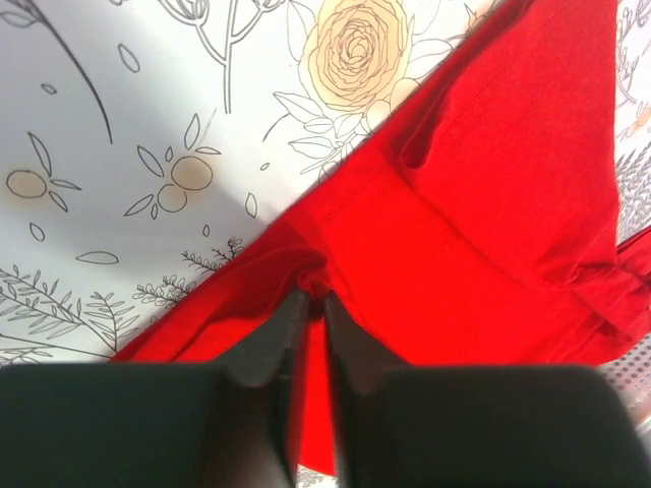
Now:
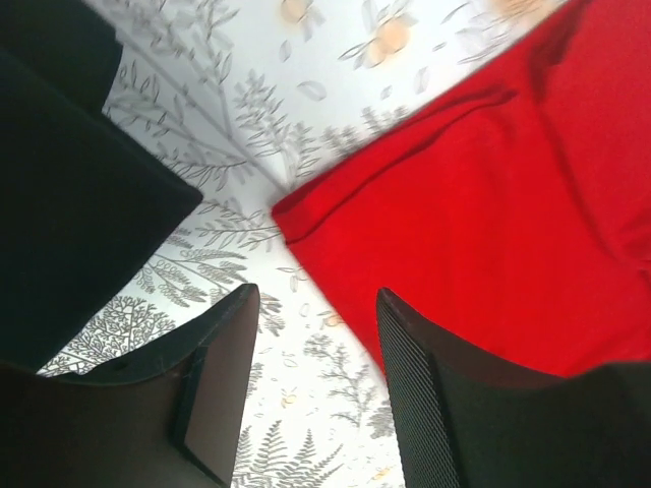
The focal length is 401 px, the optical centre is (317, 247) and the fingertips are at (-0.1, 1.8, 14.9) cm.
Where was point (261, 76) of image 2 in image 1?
[14, 267]
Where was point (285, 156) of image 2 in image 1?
[90, 326]
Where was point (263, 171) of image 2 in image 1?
[67, 347]
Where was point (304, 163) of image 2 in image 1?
[120, 325]
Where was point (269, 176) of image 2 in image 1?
[76, 349]
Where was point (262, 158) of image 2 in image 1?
[59, 337]
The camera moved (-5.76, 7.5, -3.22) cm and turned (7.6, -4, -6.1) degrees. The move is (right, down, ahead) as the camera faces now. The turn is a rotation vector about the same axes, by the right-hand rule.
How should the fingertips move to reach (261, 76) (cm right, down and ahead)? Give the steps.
In image 1: (14, 267)
Lens distortion: small
With the camera's turn undone = (14, 267) rotated by (-7.6, 4, 6.1) degrees = (50, 289)
Disparity in y = 289 − 76 = 213 px
Pixels from centre = 289 − 247 = 42 px
Depth = (focal length × move down − pixels from centre × move ahead) ÷ disparity = (401 × 7.5 − 42 × (-3.22)) ÷ 213 = (3007.5 − (-135.24)) ÷ 213 = 3142.74 ÷ 213 = 14.8 cm
Right of the camera = (x − centre x) × depth ÷ focal length = (261 − 317) × 14.8 ÷ 401 = -2.1 cm
Down from the camera = (y − centre y) × depth ÷ focal length = (76 − 247) × 14.8 ÷ 401 = -6.3 cm
From the fingertips = (right, down, depth) − fingertips = (-2.1, -6.3, 14.8) − (-0.1, 1.8, 14.9) = (-2.0, -8.1, -0.1) cm
Is that point where the fingertips would close? no
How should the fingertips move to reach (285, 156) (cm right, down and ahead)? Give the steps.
In image 1: (90, 326)
Lens distortion: small
With the camera's turn undone = (90, 326) rotated by (-7.6, 4, 6.1) degrees = (110, 356)
Disparity in y = 356 − 156 = 200 px
Pixels from centre = 356 − 247 = 109 px
Depth = (focal length × move down − pixels from centre × move ahead) ÷ disparity = (401 × 7.5 − 109 × (-3.22)) ÷ 200 = (3007.5 − (-350.98)) ÷ 200 = 3358.48 ÷ 200 = 16.8 cm
Right of the camera = (x − centre x) × depth ÷ focal length = (285 − 317) × 16.8 ÷ 401 = -1.3 cm
Down from the camera = (y − centre y) × depth ÷ focal length = (156 − 247) × 16.8 ÷ 401 = -3.8 cm
From the fingertips = (right, down, depth) − fingertips = (-1.3, -3.8, 16.8) − (-0.1, 1.8, 14.9) = (-1.2, -5.6, 1.9) cm
Is that point where the fingertips would close? no
